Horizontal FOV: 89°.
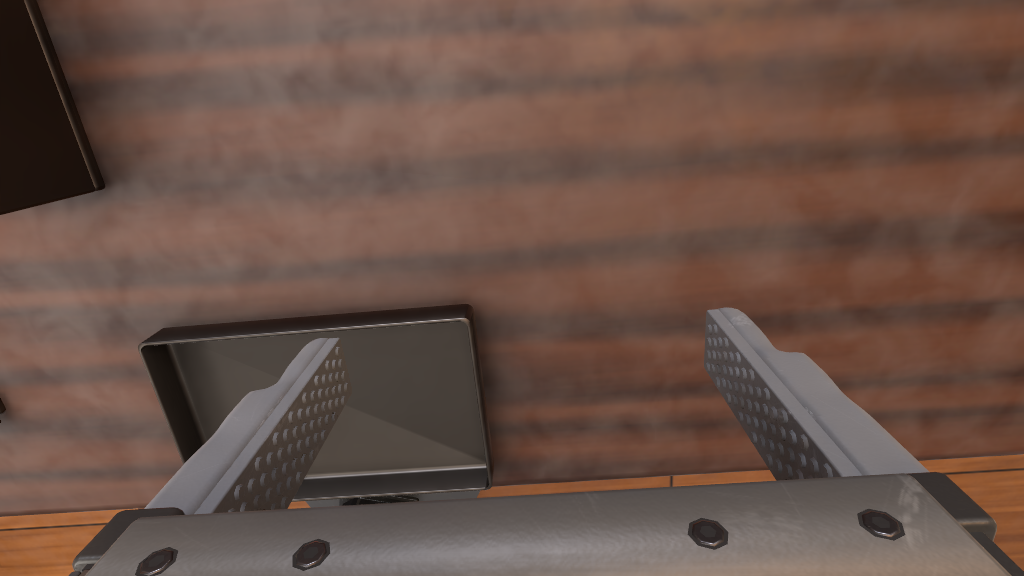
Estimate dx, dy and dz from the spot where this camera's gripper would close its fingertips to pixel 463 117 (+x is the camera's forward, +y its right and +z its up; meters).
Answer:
(0.176, -0.035, 0.130)

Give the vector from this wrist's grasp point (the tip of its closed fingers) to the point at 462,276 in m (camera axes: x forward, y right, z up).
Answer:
(0.215, -0.039, 0.028)

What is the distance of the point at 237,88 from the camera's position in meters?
0.335

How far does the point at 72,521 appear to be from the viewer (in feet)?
4.842

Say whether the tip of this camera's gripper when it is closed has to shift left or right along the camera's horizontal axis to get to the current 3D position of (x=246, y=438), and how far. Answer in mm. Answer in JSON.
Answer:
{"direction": "left", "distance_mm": 61}

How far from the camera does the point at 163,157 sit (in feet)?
1.153

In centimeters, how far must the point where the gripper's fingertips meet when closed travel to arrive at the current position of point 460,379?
25.2

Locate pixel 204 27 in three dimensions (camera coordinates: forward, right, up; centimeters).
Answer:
(32.2, -18.9, 16.0)

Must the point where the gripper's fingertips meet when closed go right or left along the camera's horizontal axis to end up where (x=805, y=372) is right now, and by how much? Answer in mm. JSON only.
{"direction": "right", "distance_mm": 63}

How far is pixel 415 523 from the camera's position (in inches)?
2.79

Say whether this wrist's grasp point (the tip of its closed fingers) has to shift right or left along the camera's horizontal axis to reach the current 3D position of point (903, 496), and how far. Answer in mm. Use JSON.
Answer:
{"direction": "right", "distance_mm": 47}

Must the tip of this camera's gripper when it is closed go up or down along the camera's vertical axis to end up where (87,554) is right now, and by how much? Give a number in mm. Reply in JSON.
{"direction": "down", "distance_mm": 23}

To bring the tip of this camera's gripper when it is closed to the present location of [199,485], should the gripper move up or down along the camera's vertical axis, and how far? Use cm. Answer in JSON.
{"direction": "down", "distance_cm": 1.8}

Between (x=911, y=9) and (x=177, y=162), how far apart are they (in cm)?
47.2

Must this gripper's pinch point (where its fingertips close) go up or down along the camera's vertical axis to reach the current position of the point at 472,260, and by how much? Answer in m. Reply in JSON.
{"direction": "up", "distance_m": 0.039}

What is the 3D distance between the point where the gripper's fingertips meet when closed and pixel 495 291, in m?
0.220

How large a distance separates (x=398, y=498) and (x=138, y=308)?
83.4 cm

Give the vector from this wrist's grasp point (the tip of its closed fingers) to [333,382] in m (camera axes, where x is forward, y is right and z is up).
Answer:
(-0.009, -0.056, -0.008)

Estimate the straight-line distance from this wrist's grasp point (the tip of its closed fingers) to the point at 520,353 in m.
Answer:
0.239

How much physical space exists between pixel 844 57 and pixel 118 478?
2.088ft
